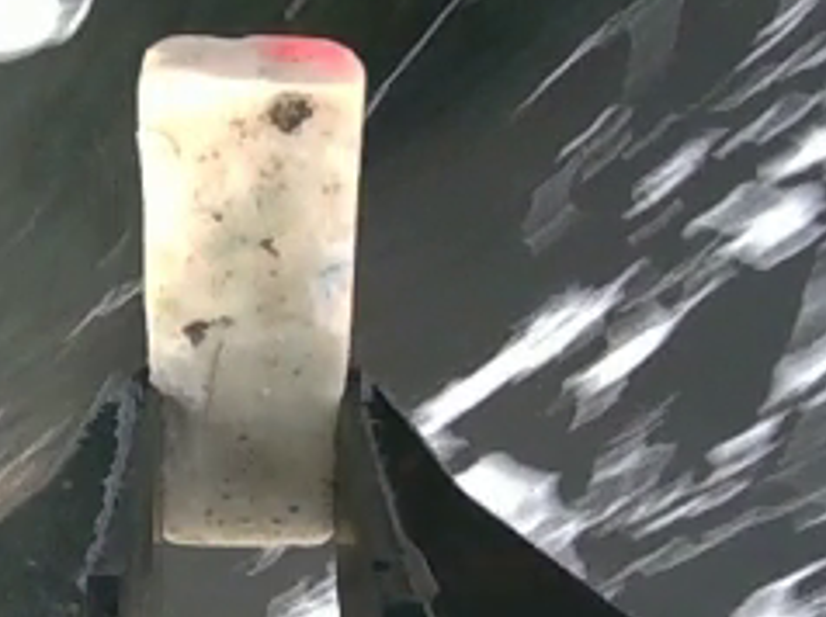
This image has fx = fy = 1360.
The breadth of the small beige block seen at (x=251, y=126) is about 0.019 metres.
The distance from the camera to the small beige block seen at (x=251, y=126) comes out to 0.120 metres.
